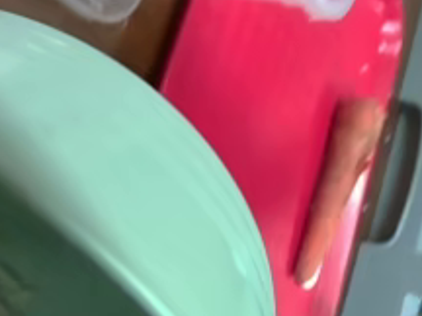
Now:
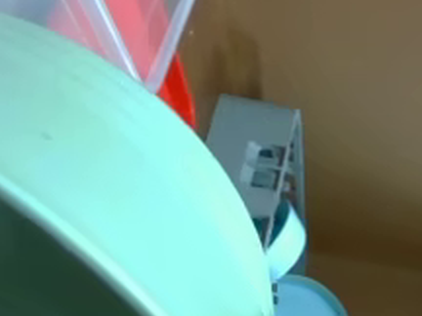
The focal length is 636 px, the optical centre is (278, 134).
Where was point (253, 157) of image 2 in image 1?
out of view
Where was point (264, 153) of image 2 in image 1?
out of view
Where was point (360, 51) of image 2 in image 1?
out of view
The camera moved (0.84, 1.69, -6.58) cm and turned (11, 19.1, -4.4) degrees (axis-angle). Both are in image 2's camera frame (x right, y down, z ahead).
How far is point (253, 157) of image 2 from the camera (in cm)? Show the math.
Match in image 1: out of view, so can't triangulate
Estimated depth ~ 74.3 cm
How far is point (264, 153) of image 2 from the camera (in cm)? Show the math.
Match in image 1: out of view, so can't triangulate
Estimated depth ~ 74.7 cm
